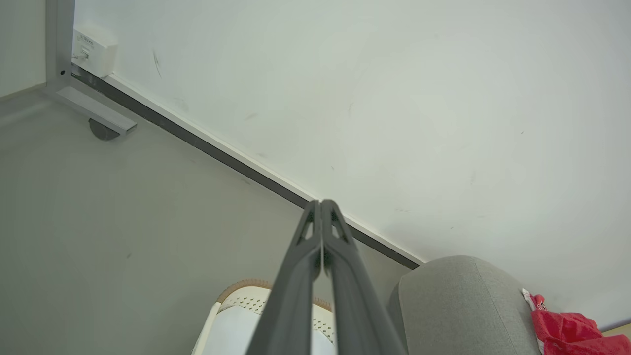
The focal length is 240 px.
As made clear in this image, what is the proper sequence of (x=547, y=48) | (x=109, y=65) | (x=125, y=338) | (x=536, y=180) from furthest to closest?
(x=536, y=180)
(x=109, y=65)
(x=547, y=48)
(x=125, y=338)

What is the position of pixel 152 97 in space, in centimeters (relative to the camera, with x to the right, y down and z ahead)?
(-45.5, -25.2, 65.2)

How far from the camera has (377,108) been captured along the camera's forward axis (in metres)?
0.619

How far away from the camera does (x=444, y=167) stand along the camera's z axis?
702 mm

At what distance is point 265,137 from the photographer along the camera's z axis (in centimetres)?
69.8

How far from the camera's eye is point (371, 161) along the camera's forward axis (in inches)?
28.13

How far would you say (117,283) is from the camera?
16.45 inches

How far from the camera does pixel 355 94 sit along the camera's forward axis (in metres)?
0.604

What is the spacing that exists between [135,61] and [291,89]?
1.351 ft

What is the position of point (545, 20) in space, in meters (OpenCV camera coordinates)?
(0.484, -0.352, 0.472)

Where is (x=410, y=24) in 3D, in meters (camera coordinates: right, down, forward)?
(0.202, -0.352, 0.506)

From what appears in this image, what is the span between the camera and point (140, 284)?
1.437 ft

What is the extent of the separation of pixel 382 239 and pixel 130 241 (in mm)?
754

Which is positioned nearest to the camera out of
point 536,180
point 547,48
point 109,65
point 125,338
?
point 125,338

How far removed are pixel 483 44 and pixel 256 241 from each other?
0.717 meters

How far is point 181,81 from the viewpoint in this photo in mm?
620

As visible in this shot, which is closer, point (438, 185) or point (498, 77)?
point (498, 77)

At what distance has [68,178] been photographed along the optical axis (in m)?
0.475

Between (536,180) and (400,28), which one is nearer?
(400,28)

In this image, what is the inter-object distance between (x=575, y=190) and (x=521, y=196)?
0.154m

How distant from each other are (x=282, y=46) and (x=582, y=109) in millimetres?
761

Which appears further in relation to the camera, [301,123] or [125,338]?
[301,123]

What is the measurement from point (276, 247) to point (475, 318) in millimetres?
495
